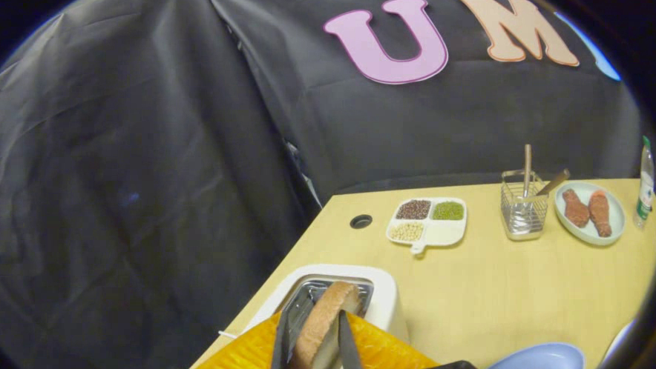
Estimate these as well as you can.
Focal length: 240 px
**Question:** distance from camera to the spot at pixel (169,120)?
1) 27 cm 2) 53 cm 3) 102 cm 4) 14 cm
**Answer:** 2)

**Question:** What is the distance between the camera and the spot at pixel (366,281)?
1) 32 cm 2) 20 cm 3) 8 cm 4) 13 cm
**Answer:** 2)

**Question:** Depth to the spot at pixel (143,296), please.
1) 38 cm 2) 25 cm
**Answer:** 1)

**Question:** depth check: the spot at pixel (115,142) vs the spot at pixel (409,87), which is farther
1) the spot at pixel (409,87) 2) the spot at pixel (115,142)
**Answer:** 1)

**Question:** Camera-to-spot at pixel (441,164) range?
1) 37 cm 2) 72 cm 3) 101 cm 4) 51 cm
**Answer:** 2)

